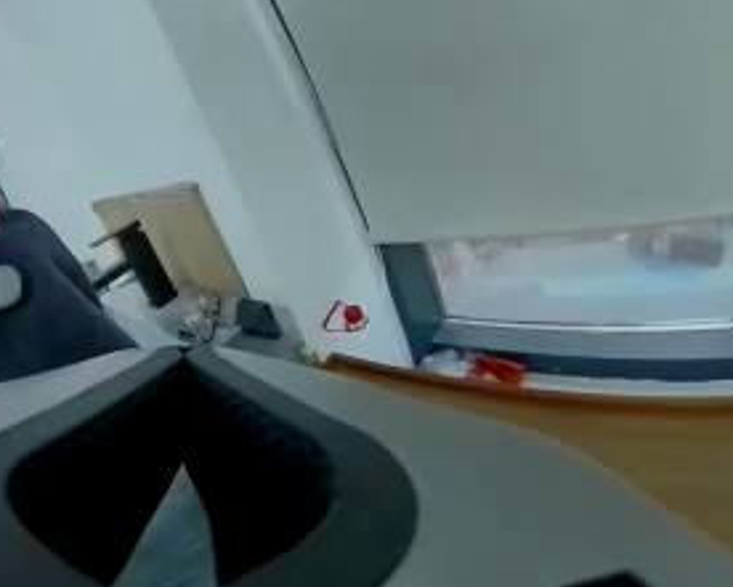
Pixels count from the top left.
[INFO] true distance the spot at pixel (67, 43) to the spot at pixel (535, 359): 117.5cm
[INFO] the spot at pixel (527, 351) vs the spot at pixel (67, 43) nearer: the spot at pixel (67, 43)
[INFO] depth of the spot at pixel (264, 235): 61.4cm
